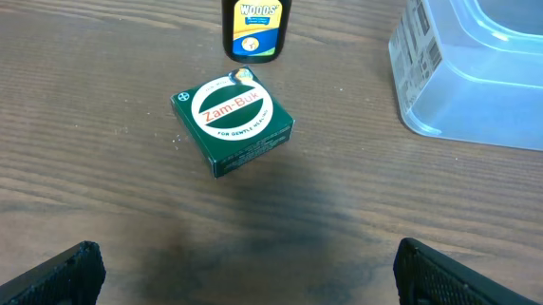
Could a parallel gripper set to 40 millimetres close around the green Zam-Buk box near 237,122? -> No.
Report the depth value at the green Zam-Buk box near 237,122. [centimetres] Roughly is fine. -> The green Zam-Buk box near 237,122 sits about 21 centimetres away.
